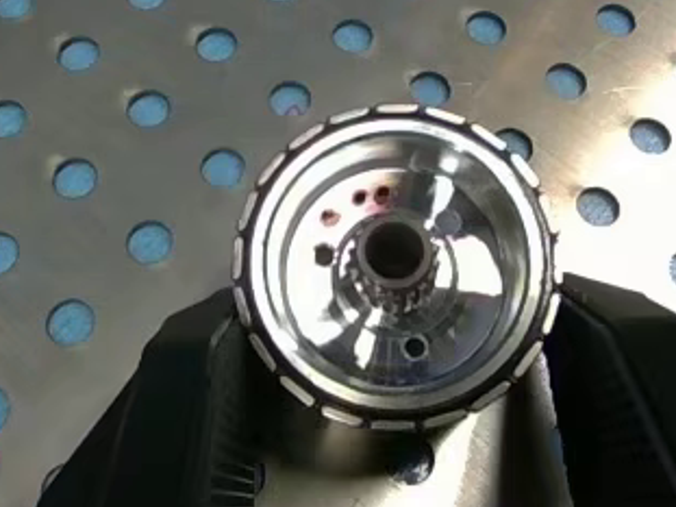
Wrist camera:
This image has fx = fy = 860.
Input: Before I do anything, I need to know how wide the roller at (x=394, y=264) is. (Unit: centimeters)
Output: 3.7 cm
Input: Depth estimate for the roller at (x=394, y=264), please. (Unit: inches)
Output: 4.0 in
